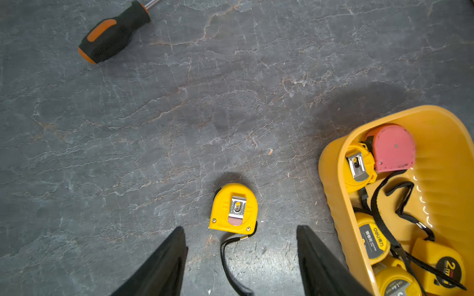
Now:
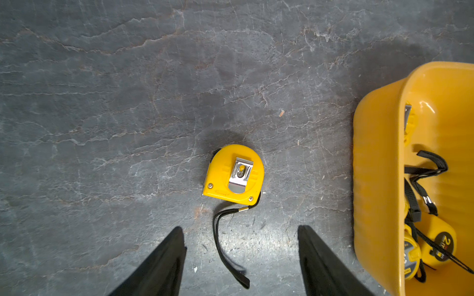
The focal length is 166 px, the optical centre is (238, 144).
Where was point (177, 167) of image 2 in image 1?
[189, 206]
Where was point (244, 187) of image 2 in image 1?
[241, 220]
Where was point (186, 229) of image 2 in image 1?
[199, 257]
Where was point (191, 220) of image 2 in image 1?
[203, 249]
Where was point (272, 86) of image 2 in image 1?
[260, 131]
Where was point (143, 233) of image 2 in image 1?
hidden
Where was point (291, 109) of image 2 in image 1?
[279, 147]
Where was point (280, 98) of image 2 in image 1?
[267, 139]
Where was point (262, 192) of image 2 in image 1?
[260, 221]
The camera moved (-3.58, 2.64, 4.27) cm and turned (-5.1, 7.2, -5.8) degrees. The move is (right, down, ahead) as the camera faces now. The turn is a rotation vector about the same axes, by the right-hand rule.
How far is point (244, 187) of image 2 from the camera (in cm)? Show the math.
Match in image 1: (241, 220)
Lens distortion: small
With the camera's turn undone = (241, 220) rotated by (5.1, -7.2, 5.8) degrees = (214, 202)
Disparity in x = 214 - 244 = -30 px
Pixels from centre = 214 - 238 = -24 px
Depth = (focal length * move right - pixels from centre * move ahead) / disparity = (166 * (-3.58) - (-24) * 4.27) / (-30) = (-594.28 - (-102.48)) / (-30) = -491.8 / (-30) = 16.4 cm
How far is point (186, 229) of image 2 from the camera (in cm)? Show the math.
Match in image 1: (199, 257)
Lens distortion: small, but non-square pixels can throw off triangulation
Depth by eye ≈ 17.8 cm
